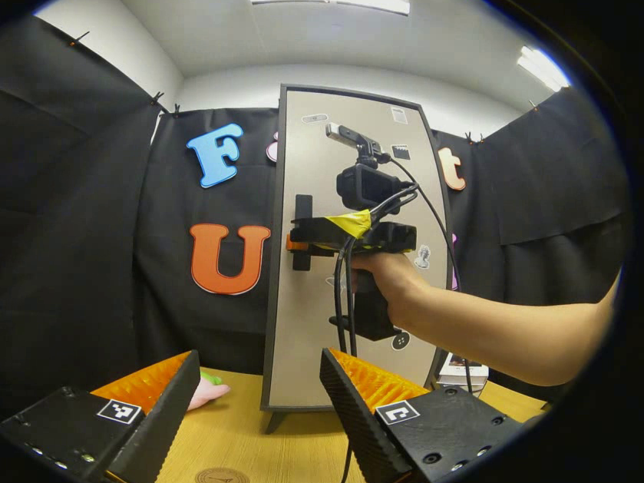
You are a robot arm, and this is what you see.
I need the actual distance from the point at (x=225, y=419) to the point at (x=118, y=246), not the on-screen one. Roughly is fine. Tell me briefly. Just about 77 centimetres.
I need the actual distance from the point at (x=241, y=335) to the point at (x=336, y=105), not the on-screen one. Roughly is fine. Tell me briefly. Just about 87 centimetres.
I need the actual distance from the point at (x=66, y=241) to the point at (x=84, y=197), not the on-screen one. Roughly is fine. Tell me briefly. Just about 19 centimetres.
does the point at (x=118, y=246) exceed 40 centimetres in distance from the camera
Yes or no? yes
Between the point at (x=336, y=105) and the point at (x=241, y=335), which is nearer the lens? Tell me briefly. Going with the point at (x=336, y=105).
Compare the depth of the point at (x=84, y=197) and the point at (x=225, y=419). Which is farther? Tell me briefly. The point at (x=84, y=197) is the farther one.
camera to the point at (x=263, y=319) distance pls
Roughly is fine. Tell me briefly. About 81 centimetres.
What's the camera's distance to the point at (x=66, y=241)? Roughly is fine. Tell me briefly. Approximately 46 centimetres.
